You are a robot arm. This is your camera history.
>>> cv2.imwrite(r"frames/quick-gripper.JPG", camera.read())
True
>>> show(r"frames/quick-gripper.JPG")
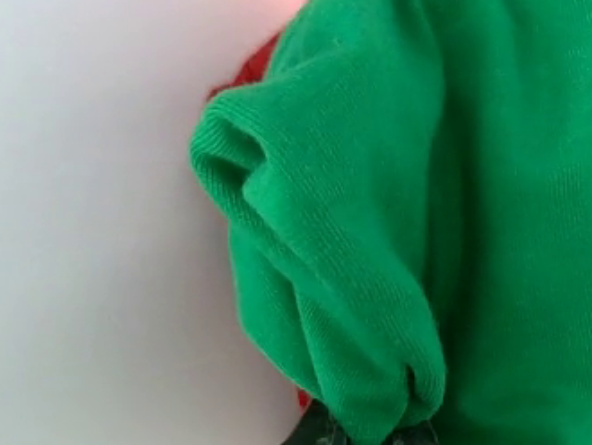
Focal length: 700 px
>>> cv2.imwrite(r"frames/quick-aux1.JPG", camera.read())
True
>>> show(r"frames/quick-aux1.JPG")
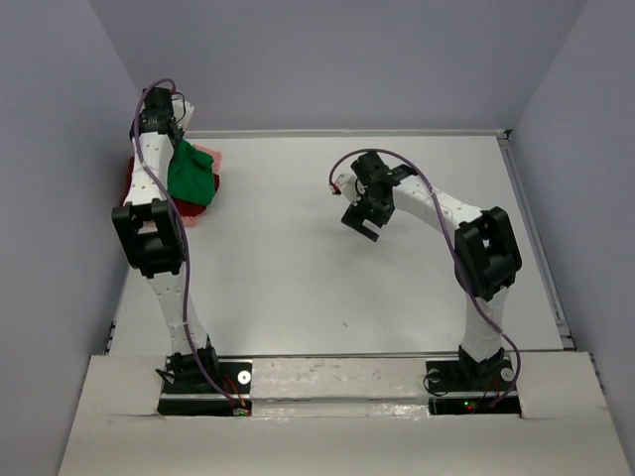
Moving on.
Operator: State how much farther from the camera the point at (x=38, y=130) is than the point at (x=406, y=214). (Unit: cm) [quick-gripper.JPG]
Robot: 10.7 centimetres.
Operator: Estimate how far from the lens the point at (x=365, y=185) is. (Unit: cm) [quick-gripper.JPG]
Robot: 11.2 centimetres.
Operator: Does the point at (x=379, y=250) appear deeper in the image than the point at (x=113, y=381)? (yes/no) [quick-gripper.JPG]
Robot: No.
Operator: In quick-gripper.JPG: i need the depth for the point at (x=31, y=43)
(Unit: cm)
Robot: 22.4 centimetres.
